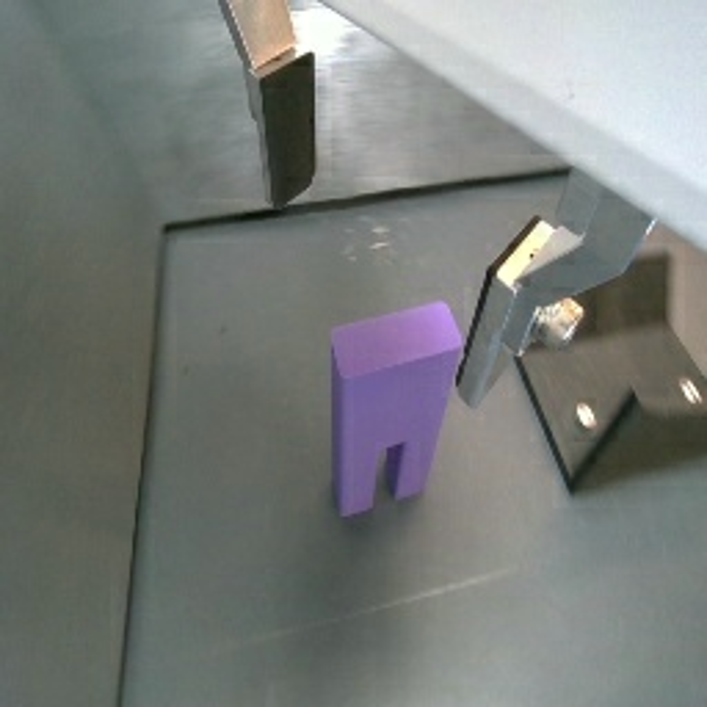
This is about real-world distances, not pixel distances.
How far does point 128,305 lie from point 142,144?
0.388 ft

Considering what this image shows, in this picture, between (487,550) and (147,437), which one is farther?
(147,437)

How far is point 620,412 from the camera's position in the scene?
209mm

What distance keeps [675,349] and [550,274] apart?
273 millimetres

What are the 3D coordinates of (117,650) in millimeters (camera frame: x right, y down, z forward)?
(-109, 106, 205)

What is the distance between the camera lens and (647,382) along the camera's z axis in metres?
0.286

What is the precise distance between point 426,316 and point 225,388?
0.157 m

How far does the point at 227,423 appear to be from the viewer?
276mm

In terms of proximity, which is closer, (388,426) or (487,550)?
(388,426)

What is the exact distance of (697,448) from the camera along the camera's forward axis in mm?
249

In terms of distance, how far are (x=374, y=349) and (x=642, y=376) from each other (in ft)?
0.718

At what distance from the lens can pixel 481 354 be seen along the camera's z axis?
0.123 m

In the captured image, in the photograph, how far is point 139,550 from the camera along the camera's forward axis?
23.7cm

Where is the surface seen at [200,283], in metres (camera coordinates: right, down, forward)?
(-0.112, -0.043, 0.335)

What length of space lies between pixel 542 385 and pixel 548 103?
24.3 cm

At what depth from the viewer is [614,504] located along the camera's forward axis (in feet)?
0.831

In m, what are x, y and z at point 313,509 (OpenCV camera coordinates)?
(-0.018, 0.066, 0.250)

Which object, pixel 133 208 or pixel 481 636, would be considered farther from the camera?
pixel 133 208

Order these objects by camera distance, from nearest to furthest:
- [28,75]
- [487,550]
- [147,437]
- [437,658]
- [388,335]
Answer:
1. [388,335]
2. [437,658]
3. [487,550]
4. [147,437]
5. [28,75]

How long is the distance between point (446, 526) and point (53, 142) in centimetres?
32.0

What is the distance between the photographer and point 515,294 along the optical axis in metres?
0.106

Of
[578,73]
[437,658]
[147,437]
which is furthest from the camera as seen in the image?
[147,437]

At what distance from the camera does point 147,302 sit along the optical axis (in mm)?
308
